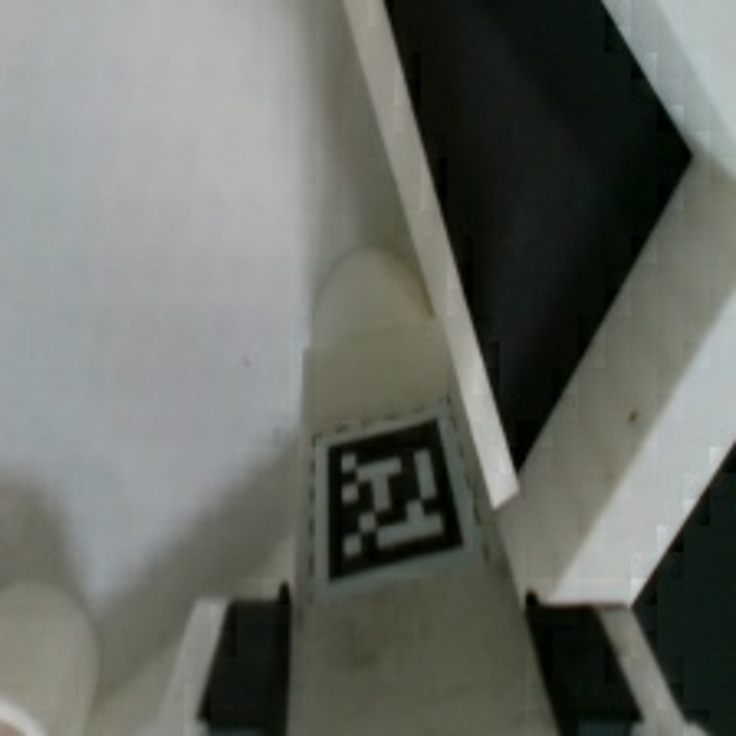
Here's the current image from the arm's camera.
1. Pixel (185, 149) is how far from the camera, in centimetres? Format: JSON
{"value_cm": 12.7}
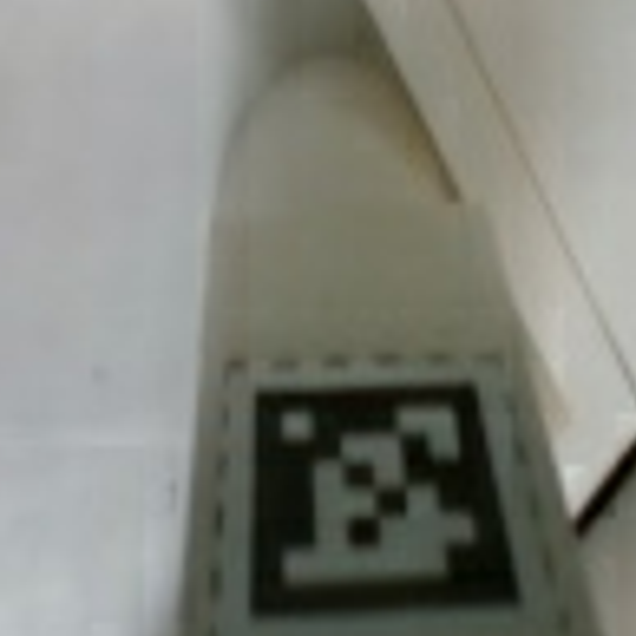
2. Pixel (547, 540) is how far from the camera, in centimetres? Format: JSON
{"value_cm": 7.5}
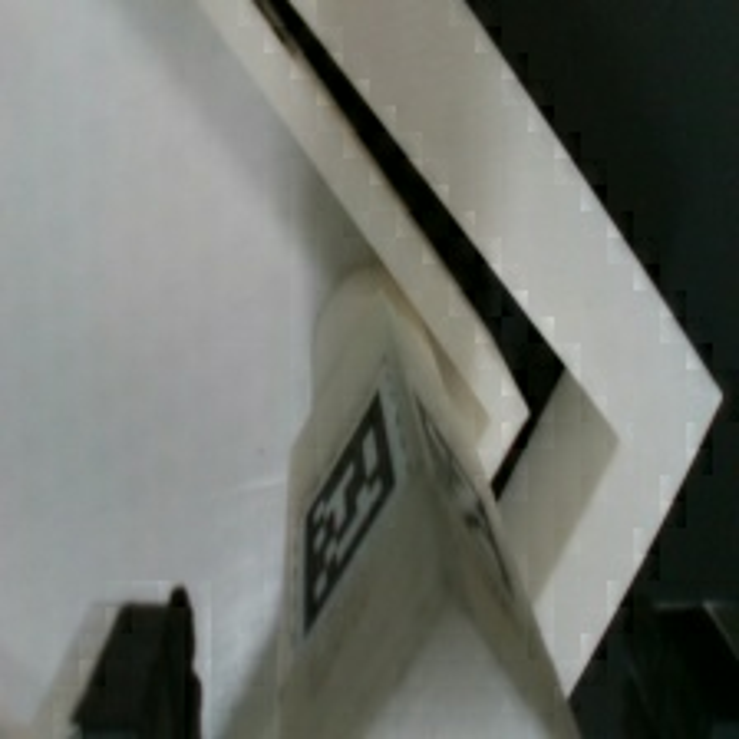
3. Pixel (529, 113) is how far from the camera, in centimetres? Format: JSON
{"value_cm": 10.9}
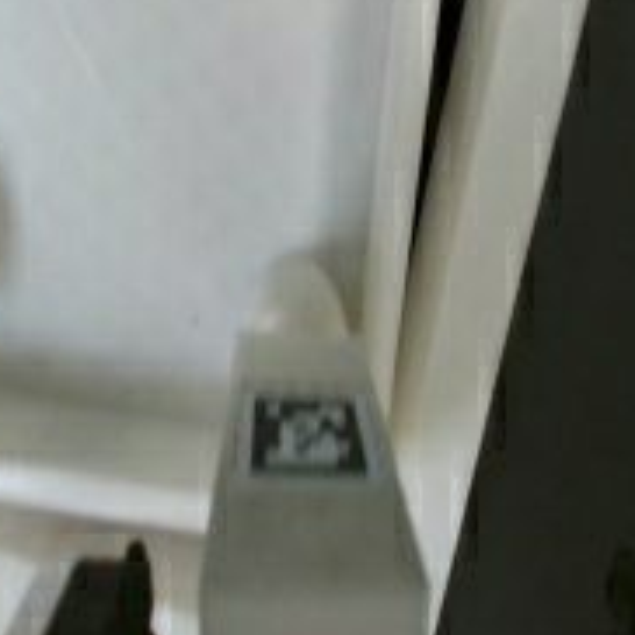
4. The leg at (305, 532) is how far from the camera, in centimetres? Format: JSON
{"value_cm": 8.4}
